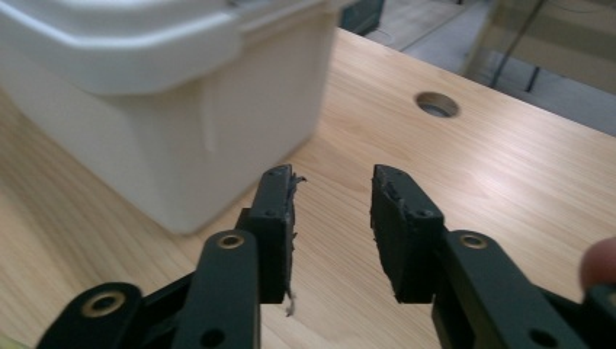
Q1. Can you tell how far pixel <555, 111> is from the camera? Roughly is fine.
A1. Roughly 150 centimeters.

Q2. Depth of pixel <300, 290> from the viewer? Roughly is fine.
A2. Roughly 19 centimeters.

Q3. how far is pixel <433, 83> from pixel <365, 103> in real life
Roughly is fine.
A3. Roughly 10 centimeters.

